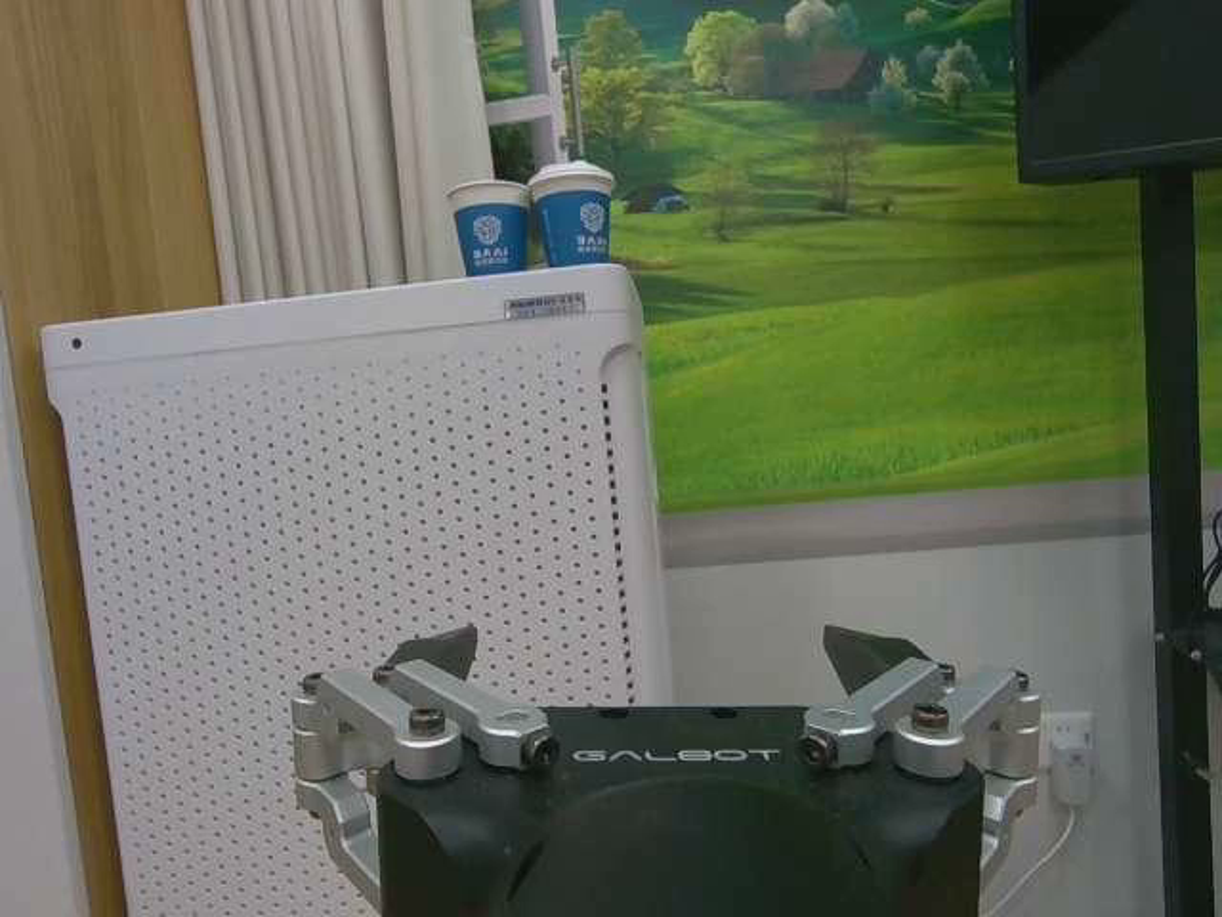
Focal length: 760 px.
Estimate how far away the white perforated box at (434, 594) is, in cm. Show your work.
Real size ≈ 54.7 cm
Endpoints: (92, 633), (658, 569)
Size in pixels = sqrt((658 - 92)^2 + (633 - 569)^2) = 570 px
Distance = focal length * real size / size in pixels = 760 * 54.7 / 570 = 72.9 cm
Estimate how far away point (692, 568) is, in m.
1.144
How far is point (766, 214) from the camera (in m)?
1.087
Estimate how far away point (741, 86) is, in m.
1.076
